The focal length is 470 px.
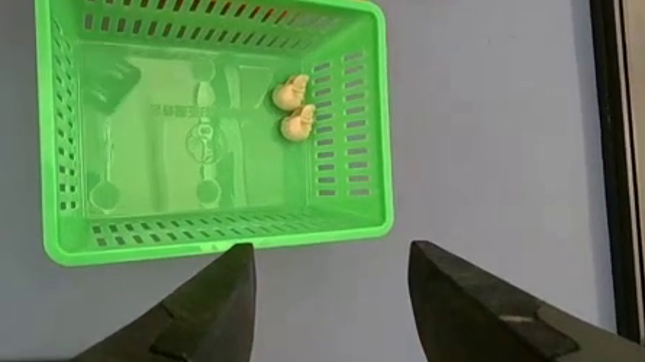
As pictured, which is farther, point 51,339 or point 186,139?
point 186,139

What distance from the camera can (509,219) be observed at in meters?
0.359

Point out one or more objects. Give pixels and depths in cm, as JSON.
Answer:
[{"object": "green basket", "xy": [212, 116], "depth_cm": 24.5}]

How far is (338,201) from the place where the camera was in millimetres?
254

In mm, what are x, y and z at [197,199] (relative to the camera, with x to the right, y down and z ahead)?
(-64, 9, 238)

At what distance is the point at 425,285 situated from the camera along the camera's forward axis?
9.6cm

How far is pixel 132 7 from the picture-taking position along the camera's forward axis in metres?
0.198

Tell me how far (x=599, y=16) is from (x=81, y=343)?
1.509 feet

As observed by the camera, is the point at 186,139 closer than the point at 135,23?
No

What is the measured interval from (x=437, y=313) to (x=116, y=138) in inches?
7.17

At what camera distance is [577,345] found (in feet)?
0.205

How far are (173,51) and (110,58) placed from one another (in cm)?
3.1

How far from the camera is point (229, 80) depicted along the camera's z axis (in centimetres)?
25.0

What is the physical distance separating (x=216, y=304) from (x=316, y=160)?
0.653 ft

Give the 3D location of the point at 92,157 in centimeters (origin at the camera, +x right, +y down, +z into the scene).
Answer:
(-10.8, -1.1, 21.3)

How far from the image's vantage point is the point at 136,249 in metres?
0.170

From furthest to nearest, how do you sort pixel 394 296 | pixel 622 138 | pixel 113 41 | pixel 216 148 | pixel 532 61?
pixel 622 138 → pixel 532 61 → pixel 394 296 → pixel 216 148 → pixel 113 41

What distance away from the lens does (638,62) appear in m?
2.142
